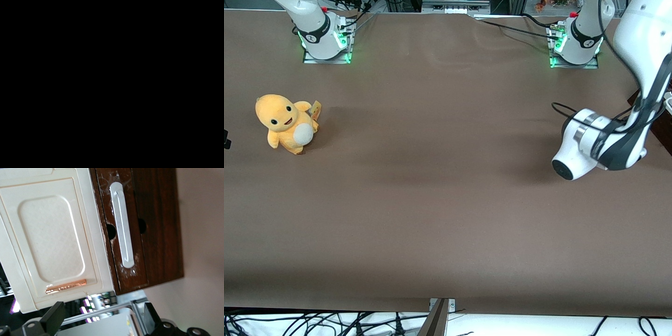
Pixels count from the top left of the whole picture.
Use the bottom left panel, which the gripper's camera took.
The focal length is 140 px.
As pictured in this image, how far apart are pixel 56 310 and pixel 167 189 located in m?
0.355

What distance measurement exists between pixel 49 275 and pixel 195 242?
37.3 centimetres

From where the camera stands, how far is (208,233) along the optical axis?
0.939ft

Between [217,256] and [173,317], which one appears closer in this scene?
[217,256]

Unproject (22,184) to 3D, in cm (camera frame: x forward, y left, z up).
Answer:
(29.0, 19.4, 15.1)

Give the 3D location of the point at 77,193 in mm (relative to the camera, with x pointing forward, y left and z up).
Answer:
(313, 83, 140)

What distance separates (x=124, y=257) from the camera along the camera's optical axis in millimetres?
349

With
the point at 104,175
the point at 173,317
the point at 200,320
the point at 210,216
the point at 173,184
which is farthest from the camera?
the point at 173,317

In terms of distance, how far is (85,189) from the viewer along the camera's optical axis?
313 millimetres

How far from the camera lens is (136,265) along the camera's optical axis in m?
0.369

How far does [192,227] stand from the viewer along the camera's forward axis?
1.077 ft

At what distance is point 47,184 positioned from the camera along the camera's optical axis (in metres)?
0.300

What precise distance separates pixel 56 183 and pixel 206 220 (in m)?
0.335

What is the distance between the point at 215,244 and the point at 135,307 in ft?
4.576

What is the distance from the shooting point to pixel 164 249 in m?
0.372

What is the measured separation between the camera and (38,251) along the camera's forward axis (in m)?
0.325

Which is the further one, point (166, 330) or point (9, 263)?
point (9, 263)
